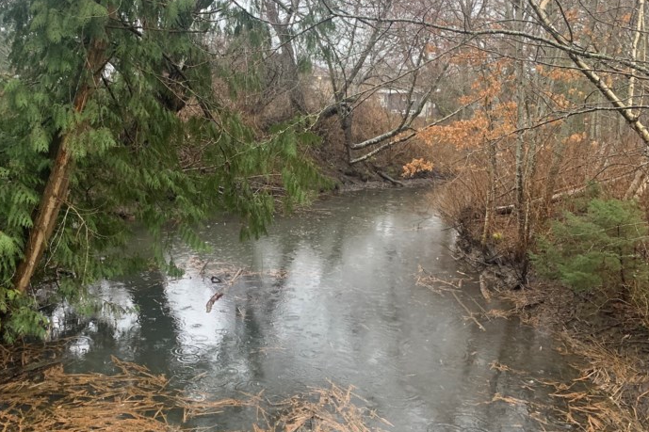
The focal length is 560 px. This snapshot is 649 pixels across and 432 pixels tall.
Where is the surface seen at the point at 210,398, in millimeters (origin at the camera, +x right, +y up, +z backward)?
(-1051, -1682, -5110)

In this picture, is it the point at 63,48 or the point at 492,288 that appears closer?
the point at 63,48

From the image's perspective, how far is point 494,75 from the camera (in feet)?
30.9

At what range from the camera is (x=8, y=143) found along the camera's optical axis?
4954 mm

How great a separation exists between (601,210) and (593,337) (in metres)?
1.61

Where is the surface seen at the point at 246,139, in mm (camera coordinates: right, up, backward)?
(-877, 853, -6213)

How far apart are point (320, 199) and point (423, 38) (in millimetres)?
7674

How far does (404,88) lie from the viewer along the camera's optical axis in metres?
16.0

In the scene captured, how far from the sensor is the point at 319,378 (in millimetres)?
5743

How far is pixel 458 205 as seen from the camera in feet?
40.1

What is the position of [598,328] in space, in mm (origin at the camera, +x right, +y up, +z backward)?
(3467, -1433, -7346)

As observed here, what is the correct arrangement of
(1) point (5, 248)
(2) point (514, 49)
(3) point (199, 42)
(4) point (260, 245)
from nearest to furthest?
(1) point (5, 248)
(3) point (199, 42)
(2) point (514, 49)
(4) point (260, 245)

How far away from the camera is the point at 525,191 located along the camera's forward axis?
9526 millimetres

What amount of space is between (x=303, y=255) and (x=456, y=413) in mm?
6059

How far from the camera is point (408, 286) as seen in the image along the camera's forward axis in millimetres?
9307

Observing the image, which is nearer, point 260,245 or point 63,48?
point 63,48

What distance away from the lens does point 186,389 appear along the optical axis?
5.26 meters

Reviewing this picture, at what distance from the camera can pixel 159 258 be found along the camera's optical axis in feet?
20.4

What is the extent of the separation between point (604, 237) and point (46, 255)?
20.7ft

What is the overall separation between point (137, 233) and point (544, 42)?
8688 mm

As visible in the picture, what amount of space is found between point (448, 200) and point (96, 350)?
8587 millimetres

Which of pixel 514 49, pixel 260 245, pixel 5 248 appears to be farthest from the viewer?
pixel 260 245

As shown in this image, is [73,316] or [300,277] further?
[300,277]
